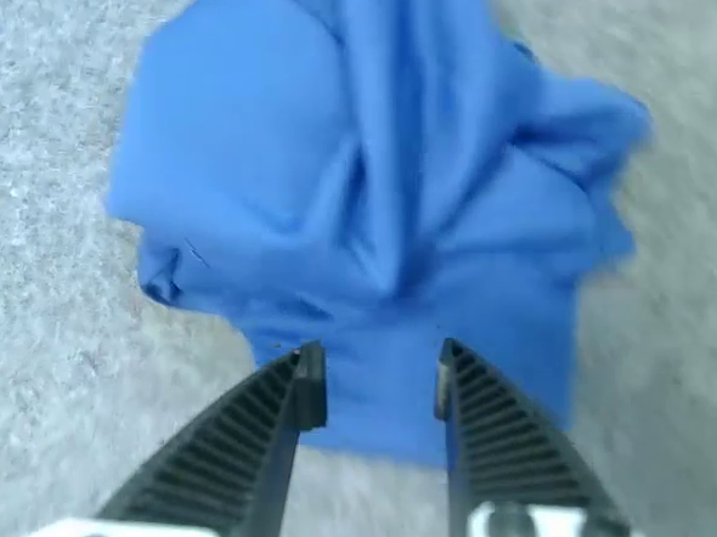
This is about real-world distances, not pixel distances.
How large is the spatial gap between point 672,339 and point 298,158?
0.148 m

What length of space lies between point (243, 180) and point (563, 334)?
0.125 m

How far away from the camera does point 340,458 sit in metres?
0.203

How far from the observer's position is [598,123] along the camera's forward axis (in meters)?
0.185

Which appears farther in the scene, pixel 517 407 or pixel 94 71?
pixel 94 71

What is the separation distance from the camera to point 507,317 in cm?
20.1

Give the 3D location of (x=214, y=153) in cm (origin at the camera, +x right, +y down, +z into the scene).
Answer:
(-4.6, -3.6, 17.4)

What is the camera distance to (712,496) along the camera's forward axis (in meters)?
0.191

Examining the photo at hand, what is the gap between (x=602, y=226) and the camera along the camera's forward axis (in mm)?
195

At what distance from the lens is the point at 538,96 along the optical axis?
183mm

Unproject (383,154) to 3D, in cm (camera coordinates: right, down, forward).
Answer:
(0.8, -3.5, 17.1)

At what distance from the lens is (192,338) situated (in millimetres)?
213

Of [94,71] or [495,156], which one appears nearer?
[495,156]

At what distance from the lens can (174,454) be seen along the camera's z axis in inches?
3.61

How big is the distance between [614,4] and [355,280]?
0.500ft

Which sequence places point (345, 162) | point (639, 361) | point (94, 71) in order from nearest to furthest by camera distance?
point (345, 162), point (639, 361), point (94, 71)

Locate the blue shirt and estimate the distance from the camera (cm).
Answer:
(371, 209), 17.5 cm

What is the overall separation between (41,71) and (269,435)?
21.3 cm
